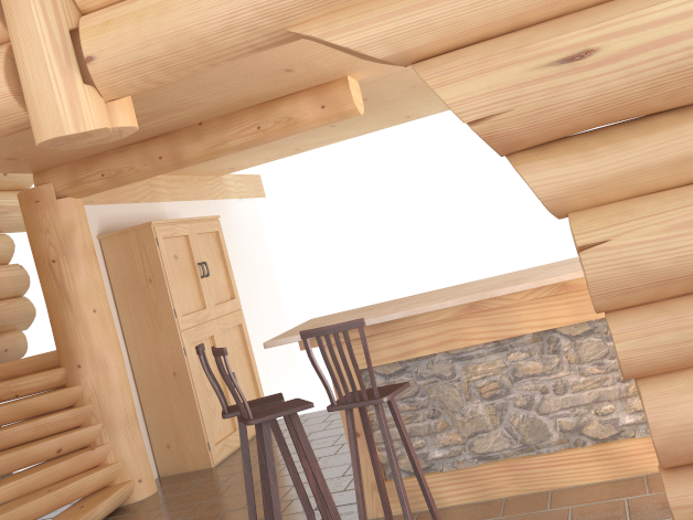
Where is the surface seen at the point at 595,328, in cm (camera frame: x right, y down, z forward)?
(148, 41, 598)

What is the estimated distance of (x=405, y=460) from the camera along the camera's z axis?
6.26 meters

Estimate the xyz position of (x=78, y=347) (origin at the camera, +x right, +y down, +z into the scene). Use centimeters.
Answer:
(-236, 77, 848)

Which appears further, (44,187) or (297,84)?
(44,187)

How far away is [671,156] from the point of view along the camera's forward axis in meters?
4.21

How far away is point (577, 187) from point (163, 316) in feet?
18.7

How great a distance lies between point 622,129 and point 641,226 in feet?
1.49

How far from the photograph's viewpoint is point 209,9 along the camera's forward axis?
4544 millimetres

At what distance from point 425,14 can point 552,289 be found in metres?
2.17

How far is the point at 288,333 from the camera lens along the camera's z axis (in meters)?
6.47

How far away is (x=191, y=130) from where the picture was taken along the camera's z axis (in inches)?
322

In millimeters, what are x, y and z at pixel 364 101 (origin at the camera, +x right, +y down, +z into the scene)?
(173, -1542, 9515)

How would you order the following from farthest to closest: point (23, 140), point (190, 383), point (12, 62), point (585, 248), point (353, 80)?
point (190, 383), point (353, 80), point (23, 140), point (12, 62), point (585, 248)

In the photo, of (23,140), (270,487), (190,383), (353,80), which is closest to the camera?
(270,487)

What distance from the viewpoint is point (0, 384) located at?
845 centimetres

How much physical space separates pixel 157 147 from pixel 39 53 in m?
3.55

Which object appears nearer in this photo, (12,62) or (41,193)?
(12,62)

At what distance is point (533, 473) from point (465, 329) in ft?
3.13

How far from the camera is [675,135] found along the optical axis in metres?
4.22

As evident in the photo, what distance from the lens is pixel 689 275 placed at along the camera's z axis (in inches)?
164

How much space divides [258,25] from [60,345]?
16.1ft

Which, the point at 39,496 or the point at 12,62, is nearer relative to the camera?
the point at 12,62

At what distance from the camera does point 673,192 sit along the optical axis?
423 centimetres
